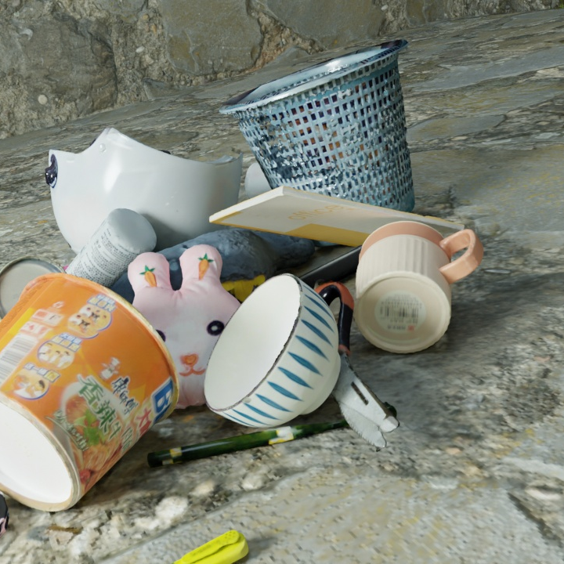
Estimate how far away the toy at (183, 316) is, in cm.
62.8
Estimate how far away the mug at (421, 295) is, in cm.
62.6
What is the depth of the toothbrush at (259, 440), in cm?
53.0
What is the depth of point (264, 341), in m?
0.50
